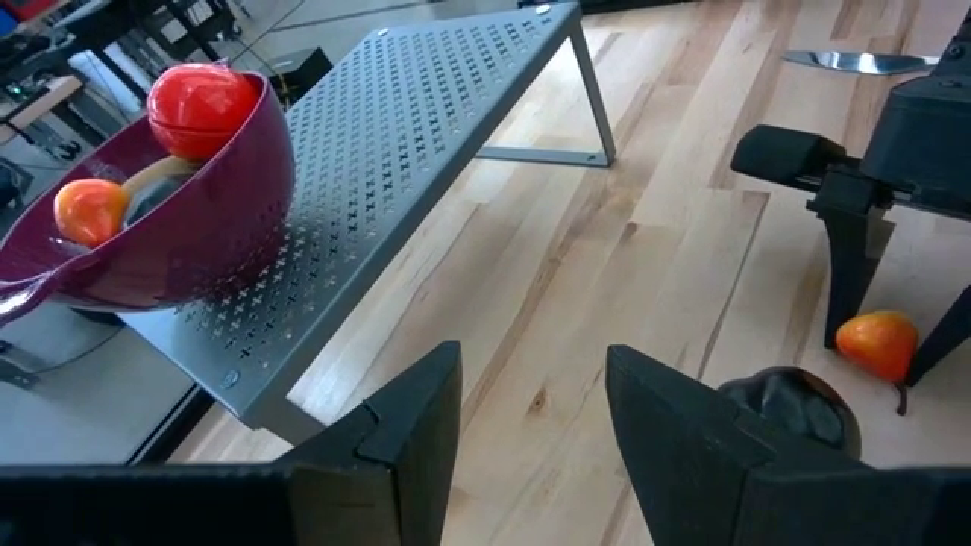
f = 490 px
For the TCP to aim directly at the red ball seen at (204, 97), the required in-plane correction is 15.3cm to the left and 5.7cm up.
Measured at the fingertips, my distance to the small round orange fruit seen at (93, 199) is 23.6cm.
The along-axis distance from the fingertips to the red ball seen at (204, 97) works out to 16.1cm.
